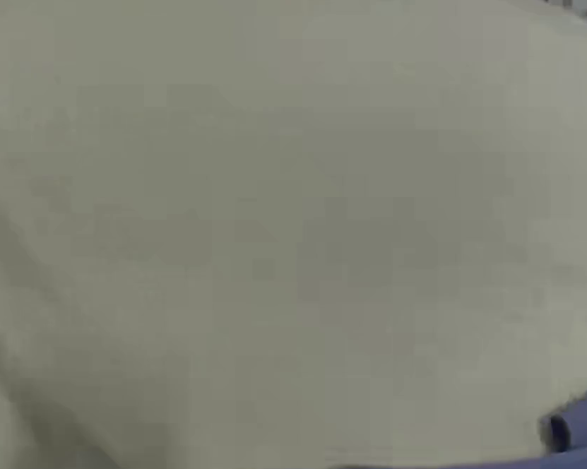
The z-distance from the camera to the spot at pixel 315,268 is 11.7 cm.
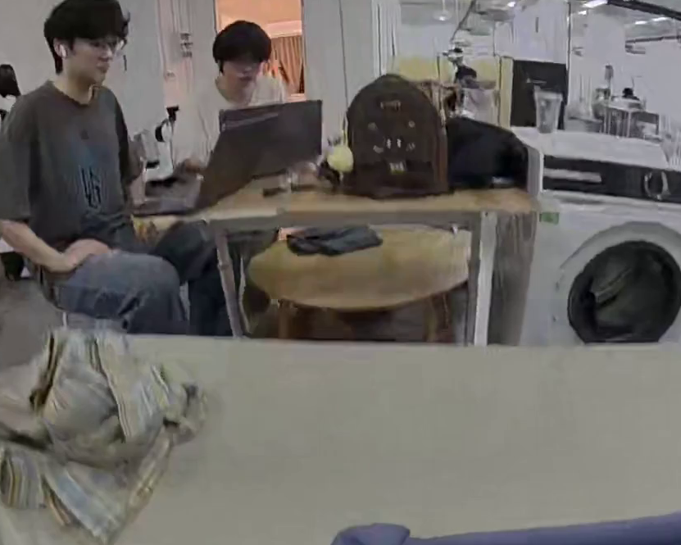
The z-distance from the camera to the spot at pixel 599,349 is 73.5 cm.
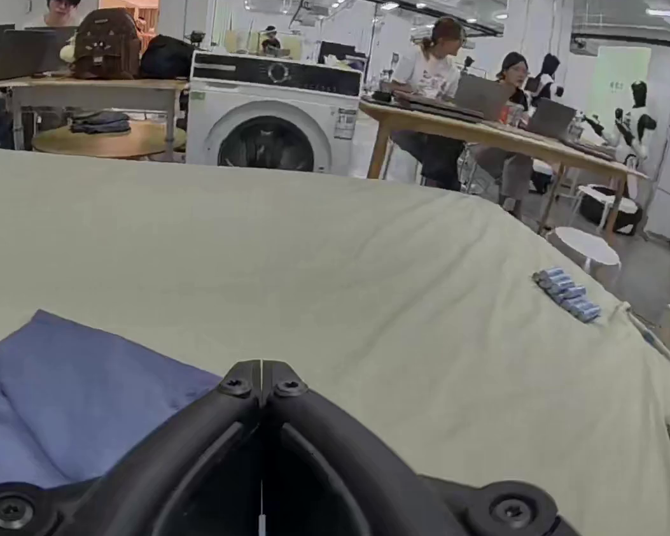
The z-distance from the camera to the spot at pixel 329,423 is 8.2 cm.
